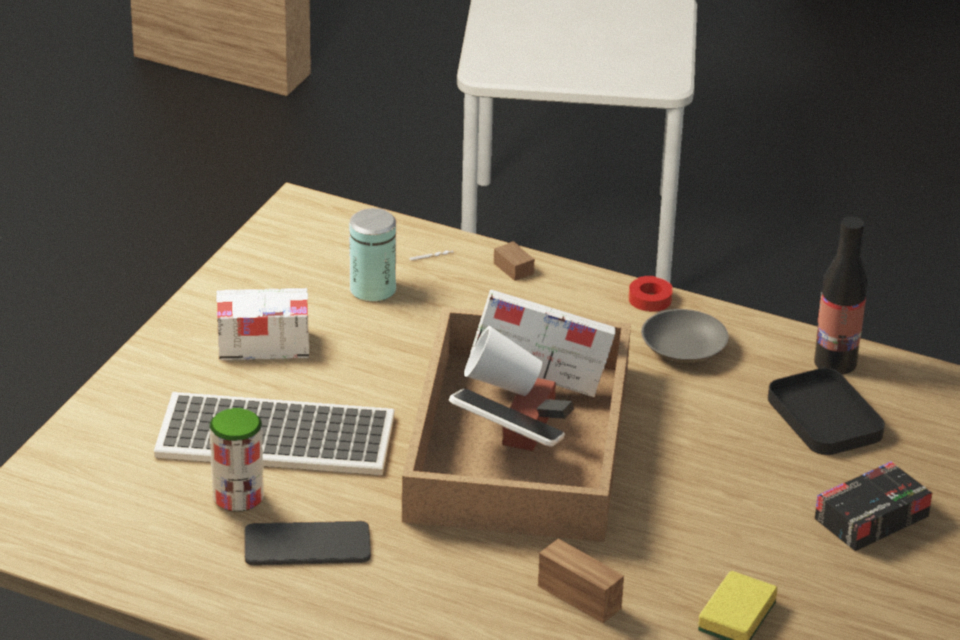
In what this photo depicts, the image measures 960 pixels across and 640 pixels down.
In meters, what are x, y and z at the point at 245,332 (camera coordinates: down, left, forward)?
(0.017, 0.321, 3.618)

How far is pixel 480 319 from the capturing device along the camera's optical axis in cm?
362.0

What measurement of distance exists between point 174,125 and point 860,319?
7.796ft

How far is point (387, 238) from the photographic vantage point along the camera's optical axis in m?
3.709

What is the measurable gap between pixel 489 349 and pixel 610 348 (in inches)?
9.04

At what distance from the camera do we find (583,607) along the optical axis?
10.579 ft

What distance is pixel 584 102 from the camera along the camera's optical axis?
16.040 ft

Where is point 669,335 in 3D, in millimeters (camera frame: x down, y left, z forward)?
(22, -266, 3710)

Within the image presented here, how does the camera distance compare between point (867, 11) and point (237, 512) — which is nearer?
point (237, 512)

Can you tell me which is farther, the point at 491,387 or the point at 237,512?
the point at 491,387

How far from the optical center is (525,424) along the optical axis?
11.220ft

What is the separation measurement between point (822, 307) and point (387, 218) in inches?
24.49

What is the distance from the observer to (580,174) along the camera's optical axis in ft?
18.081

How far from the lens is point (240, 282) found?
3.800 m

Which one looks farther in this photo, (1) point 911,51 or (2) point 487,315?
(1) point 911,51

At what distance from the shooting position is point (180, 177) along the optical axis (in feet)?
17.924

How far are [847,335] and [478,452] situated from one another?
54.3cm
